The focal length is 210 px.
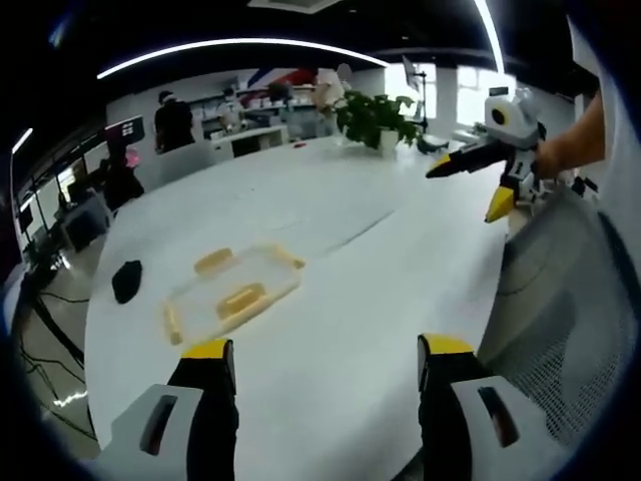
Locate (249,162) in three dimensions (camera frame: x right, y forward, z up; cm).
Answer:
(-34.7, 88.0, 35.6)

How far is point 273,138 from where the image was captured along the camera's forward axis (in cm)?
315.2

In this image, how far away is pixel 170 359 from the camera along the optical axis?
0.165 meters

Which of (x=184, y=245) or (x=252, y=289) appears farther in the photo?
(x=184, y=245)

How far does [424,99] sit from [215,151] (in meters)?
2.645

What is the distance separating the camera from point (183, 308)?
227mm

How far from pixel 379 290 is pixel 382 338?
0.067 metres

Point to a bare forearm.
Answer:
(573, 142)

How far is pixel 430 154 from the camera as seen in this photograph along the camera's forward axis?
34.91 inches

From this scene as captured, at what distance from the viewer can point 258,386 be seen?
6.12 inches

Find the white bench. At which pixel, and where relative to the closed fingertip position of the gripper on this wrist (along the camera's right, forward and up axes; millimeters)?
(361, 301), offset (43, 112, -18)

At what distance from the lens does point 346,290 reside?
253 mm

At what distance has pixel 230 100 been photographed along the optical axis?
11.561 feet

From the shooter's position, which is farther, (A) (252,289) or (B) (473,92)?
(B) (473,92)

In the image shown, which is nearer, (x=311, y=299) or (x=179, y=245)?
(x=311, y=299)

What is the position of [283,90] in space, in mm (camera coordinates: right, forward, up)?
(-891, 3614, 3174)

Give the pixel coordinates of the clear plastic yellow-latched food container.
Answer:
(233, 291)

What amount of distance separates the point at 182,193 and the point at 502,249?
915mm

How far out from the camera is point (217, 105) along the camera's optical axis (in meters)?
3.637

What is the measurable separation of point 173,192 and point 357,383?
2.822 feet
